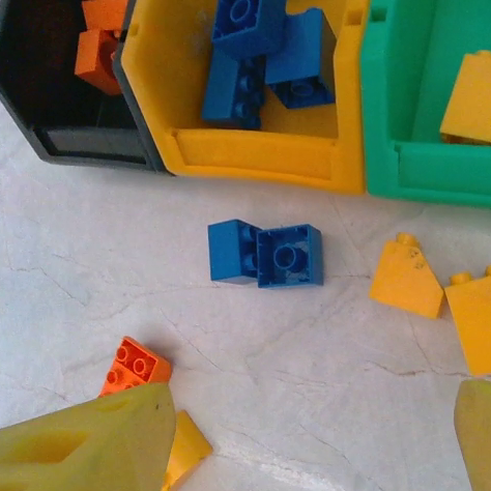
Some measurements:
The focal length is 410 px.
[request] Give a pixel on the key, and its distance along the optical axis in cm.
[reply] I don't see a key.
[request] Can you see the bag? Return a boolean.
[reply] false
[request] vertical offset, wrist-cam image, gripper line to the black container at pixel (42, 113)
[reply] up by 3.5 centimeters
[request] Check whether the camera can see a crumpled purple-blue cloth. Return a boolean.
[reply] false
